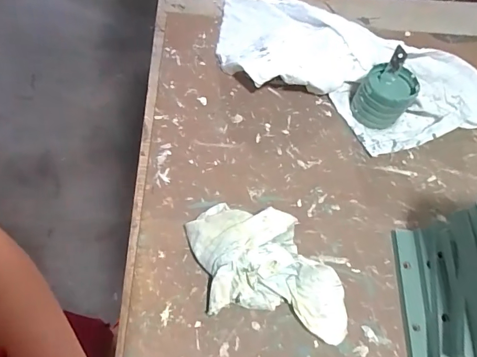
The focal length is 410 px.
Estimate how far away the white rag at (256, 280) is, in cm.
43.8
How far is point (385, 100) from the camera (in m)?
0.513
